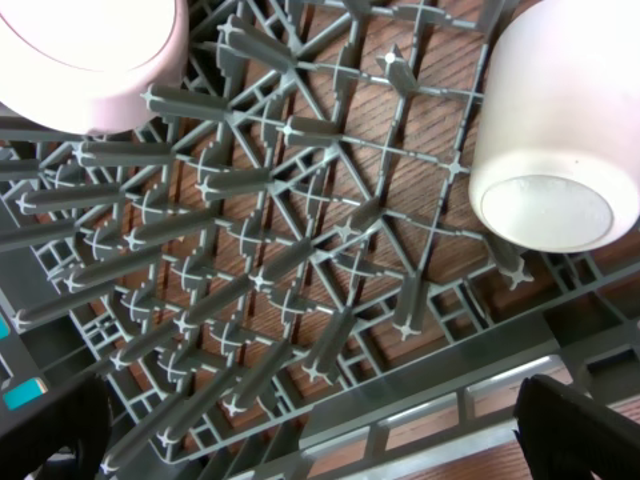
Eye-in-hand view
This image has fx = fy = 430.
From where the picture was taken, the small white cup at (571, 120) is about 14.5 cm away.
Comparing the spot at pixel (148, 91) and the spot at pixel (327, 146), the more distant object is the spot at pixel (327, 146).
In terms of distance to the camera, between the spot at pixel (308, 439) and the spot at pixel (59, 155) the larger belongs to the spot at pixel (59, 155).
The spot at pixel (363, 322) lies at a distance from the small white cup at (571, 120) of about 18.3 cm.
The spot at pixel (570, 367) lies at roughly 19.6 cm from the camera.
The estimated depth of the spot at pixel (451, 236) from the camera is 27.1 cm.
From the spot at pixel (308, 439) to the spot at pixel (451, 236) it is 15.5 cm.
